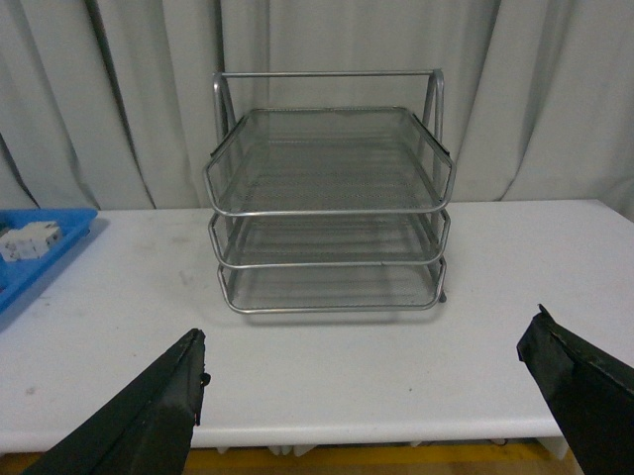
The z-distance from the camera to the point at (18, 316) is 0.502 meters.
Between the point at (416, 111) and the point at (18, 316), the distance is 0.652 meters.
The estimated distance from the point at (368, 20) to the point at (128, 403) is 0.633 meters.
